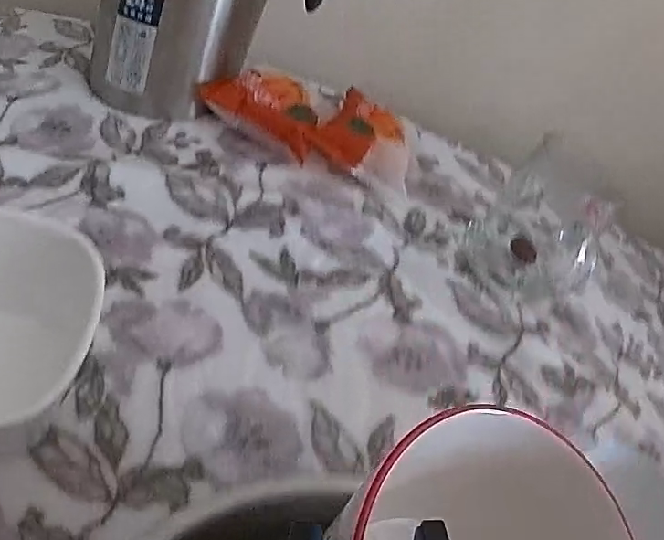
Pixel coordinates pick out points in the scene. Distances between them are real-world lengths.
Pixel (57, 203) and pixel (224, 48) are 168mm apart.
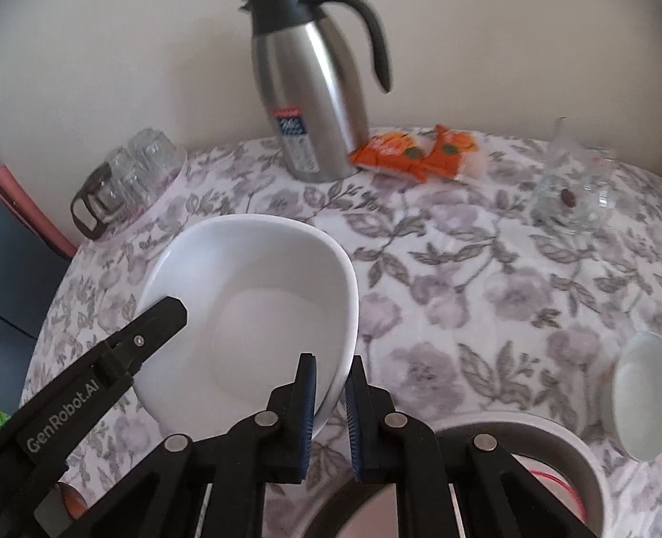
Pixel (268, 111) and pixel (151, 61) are 342mm apart.
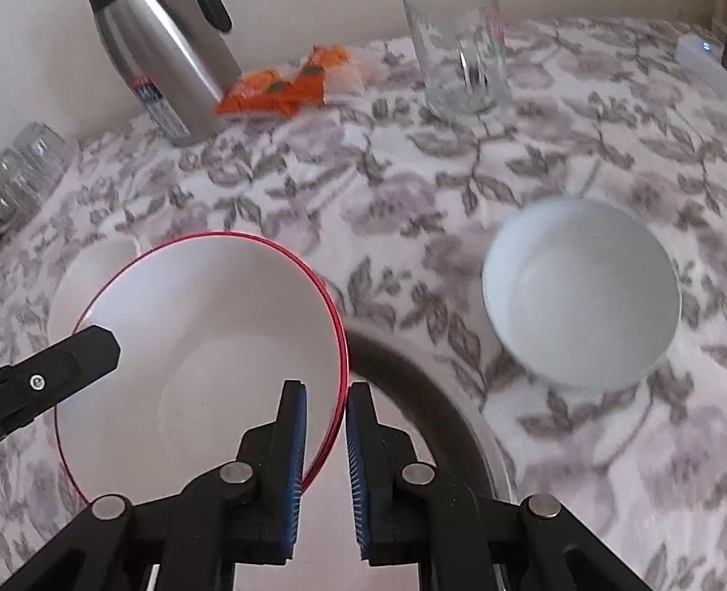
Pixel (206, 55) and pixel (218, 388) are 390mm apart.
